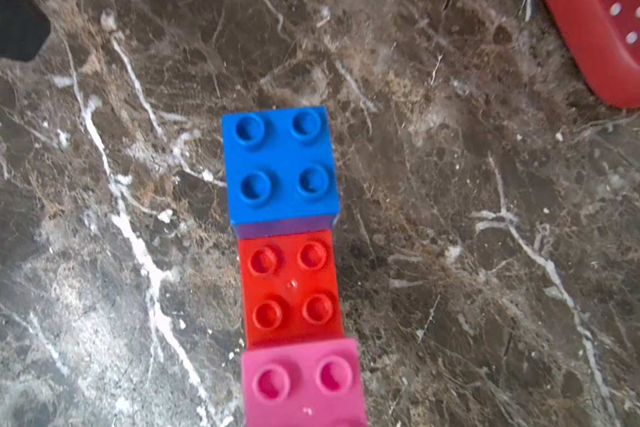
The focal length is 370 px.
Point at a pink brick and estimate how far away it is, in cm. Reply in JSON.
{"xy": [301, 381], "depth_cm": 9.8}
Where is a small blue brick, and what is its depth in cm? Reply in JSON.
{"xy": [283, 198], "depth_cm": 10.5}
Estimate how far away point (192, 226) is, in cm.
26.0
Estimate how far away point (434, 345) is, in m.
0.25
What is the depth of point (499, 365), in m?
0.25
